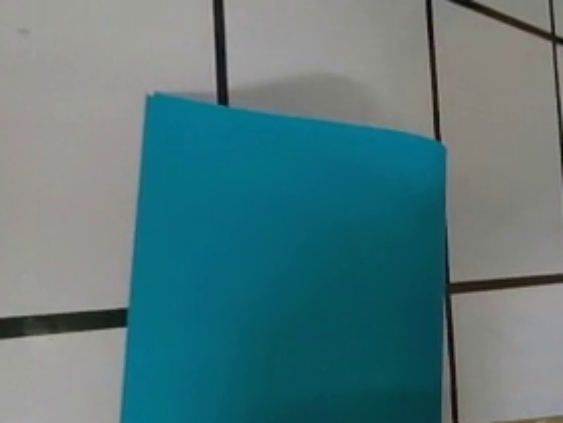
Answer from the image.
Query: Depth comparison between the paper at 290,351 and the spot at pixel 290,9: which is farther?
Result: The spot at pixel 290,9.
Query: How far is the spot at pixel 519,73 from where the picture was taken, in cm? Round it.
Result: ~32 cm.
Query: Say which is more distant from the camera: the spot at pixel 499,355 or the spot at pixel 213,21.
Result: The spot at pixel 499,355.
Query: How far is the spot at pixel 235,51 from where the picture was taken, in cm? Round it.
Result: ~20 cm.
